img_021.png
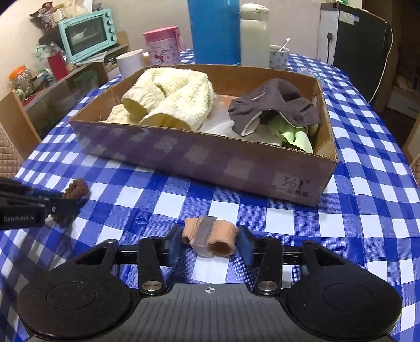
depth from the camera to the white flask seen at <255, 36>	323 mm
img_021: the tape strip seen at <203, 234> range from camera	132 mm
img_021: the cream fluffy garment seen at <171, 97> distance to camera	224 mm
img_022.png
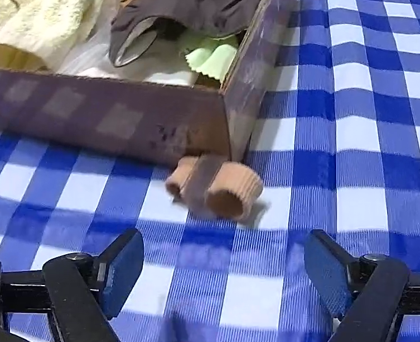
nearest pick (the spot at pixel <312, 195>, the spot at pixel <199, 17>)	the spot at pixel <312, 195>
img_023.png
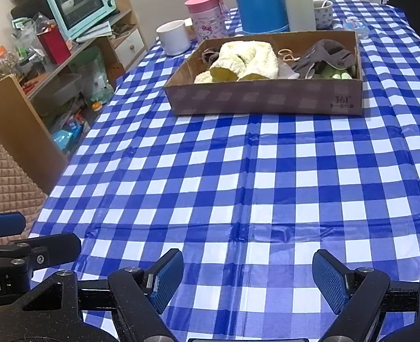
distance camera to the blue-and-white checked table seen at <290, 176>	390 mm
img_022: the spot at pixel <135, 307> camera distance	200 mm
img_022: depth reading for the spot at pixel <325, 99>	271 mm
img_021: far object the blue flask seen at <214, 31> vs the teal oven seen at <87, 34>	the teal oven
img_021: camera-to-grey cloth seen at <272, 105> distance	194 mm
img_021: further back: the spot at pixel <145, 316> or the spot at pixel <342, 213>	the spot at pixel <342, 213>
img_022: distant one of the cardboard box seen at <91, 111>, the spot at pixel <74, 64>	the spot at pixel <74, 64>
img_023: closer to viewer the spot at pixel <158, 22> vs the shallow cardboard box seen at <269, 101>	the shallow cardboard box seen at <269, 101>
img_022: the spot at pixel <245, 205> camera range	206 mm
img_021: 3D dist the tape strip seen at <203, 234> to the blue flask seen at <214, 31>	432 mm
